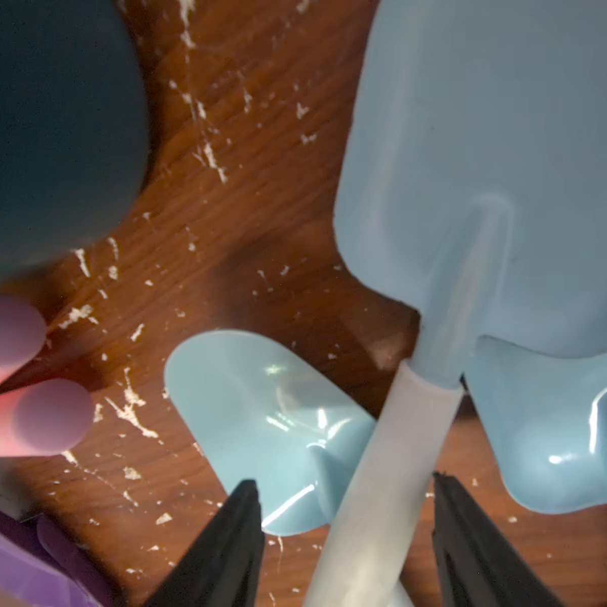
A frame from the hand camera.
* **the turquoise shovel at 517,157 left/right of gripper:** right
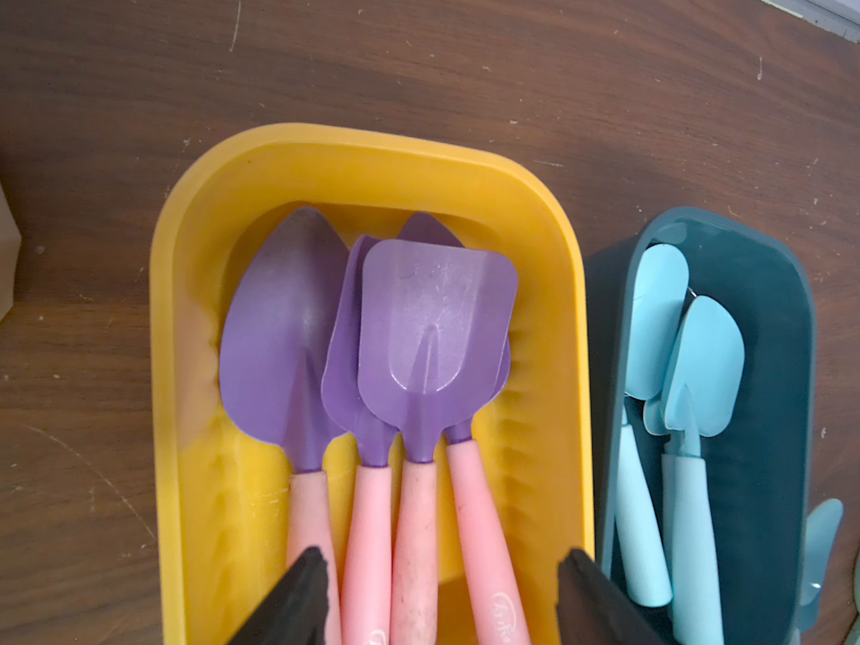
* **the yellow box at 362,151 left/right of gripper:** left
